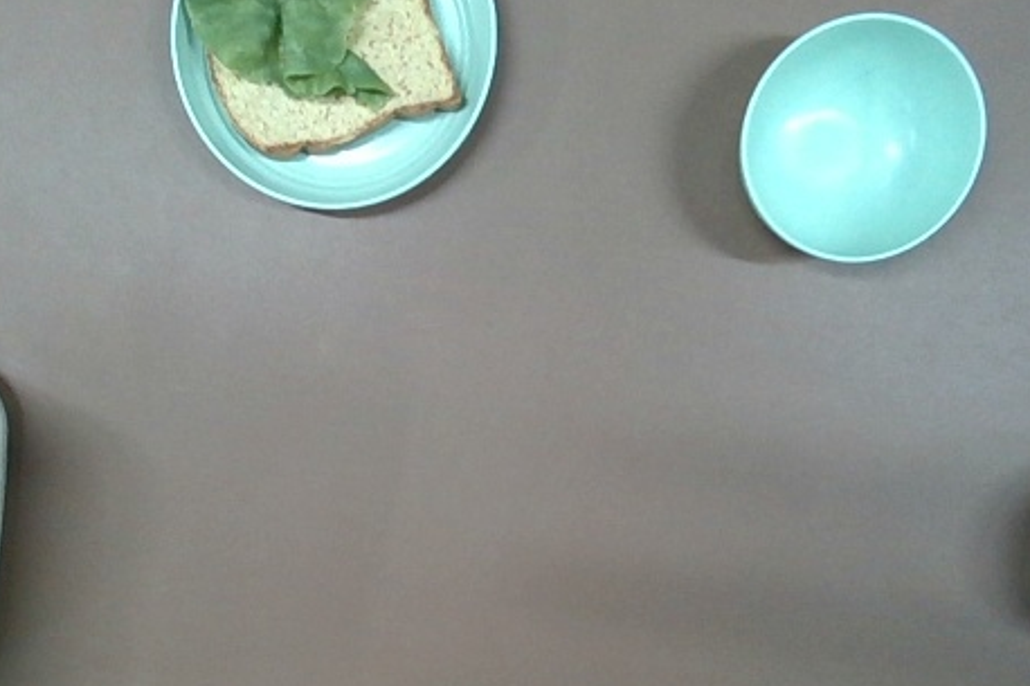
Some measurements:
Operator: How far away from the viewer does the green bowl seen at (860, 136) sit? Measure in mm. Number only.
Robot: 529
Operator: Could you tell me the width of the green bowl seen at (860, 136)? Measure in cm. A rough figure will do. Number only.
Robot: 13
